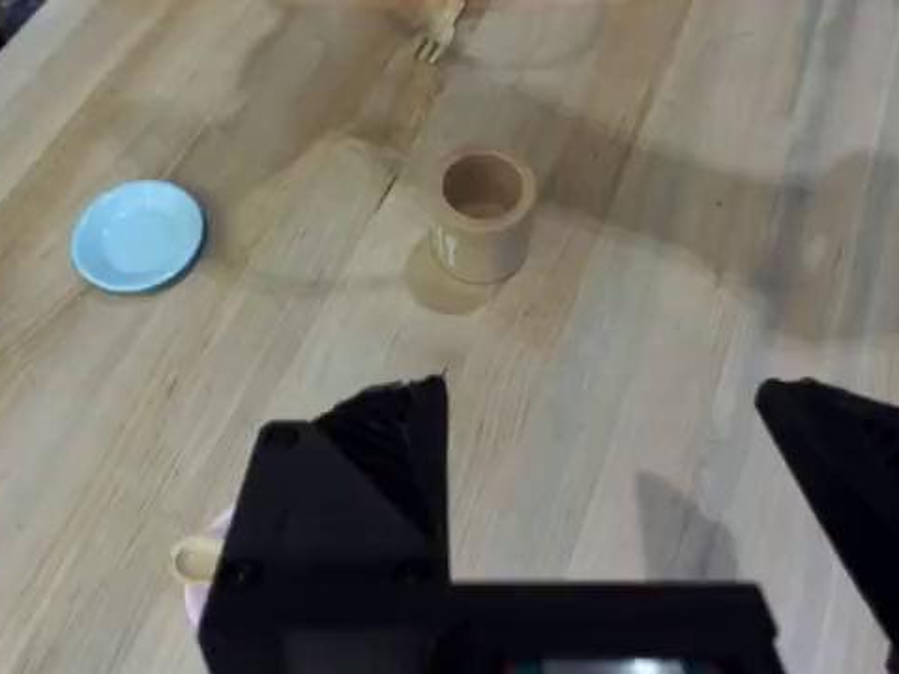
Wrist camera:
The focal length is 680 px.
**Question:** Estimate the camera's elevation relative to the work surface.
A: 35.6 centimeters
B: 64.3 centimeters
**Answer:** A

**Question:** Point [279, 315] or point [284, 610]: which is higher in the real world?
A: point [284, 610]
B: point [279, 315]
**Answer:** A

